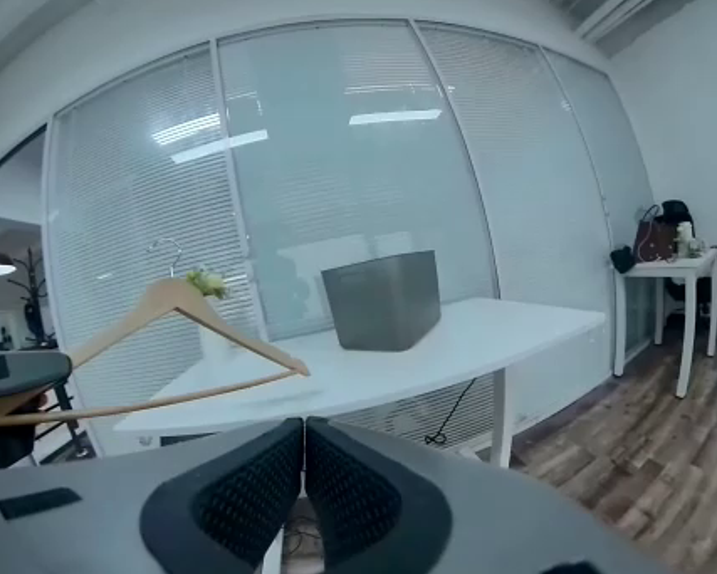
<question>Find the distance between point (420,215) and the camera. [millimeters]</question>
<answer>Point (420,215) sits about 1097 mm away.</answer>
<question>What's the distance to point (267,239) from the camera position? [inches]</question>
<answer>Roughly 37.9 in from the viewpoint.</answer>
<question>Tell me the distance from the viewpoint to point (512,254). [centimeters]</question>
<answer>Somewhere near 119.5 cm.</answer>
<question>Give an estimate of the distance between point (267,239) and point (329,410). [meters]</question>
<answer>It comes to 0.750 m.</answer>
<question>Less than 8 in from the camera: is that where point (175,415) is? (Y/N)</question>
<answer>N</answer>
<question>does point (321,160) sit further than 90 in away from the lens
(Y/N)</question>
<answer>N</answer>
